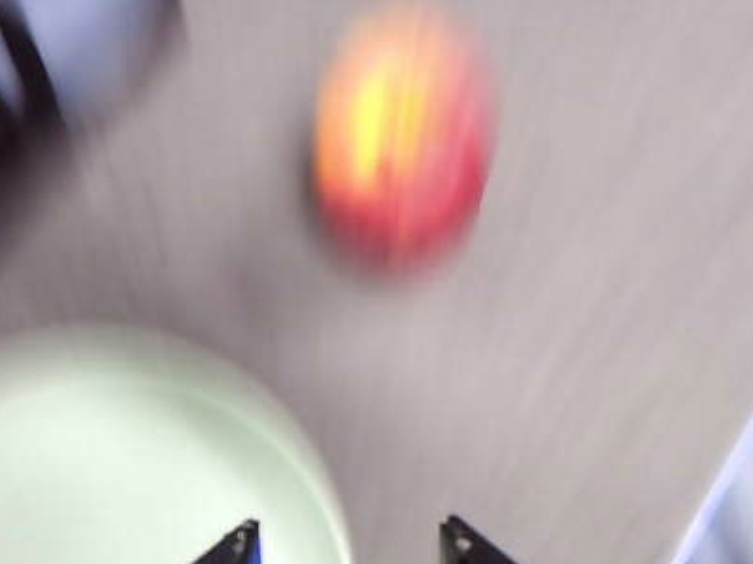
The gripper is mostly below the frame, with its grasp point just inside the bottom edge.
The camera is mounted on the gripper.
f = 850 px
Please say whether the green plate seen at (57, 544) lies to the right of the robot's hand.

no

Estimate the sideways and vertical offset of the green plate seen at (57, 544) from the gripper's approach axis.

left by 11.4 centimeters; down by 10.7 centimeters

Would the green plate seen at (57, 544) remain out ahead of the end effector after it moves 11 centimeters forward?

yes

